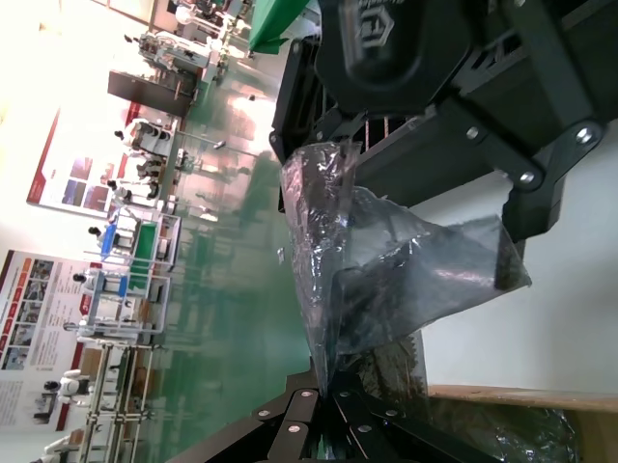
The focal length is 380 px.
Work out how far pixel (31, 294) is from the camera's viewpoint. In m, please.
~6.14 m

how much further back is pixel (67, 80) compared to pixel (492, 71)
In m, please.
~6.24 m

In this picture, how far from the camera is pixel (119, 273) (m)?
~5.98 m

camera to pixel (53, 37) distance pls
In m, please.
~6.49 m

